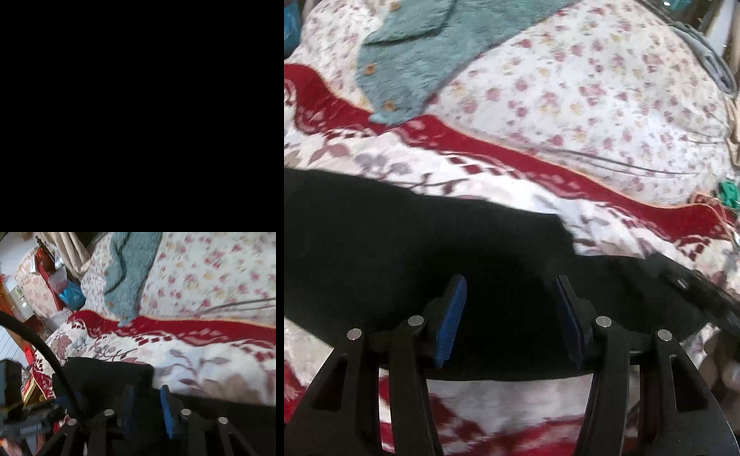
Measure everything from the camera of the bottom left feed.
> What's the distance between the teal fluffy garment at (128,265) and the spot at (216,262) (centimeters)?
34.5 centimeters
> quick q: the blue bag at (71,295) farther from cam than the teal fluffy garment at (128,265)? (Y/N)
Y
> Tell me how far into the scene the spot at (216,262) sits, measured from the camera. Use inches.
9.5 inches
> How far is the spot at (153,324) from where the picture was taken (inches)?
16.3 inches
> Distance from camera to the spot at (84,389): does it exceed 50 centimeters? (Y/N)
N
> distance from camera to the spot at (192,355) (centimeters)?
21.4 centimeters
